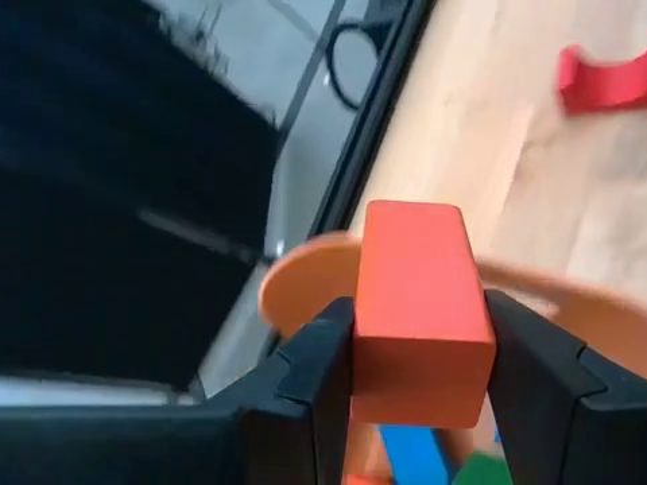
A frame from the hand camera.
What distance separates the spot at pixel column 6, row 302 from the camera? 110.1 cm
What's the length of the vector from the spot at pixel column 512, row 49 to the spot at pixel column 538, row 453? 31.3 cm
Distance from camera to the spot at pixel column 538, row 453: does it exceed 4.1 cm? True or false? true
How far is the spot at pixel column 278, row 442 to the spot at pixel column 562, row 229? 24.3 cm
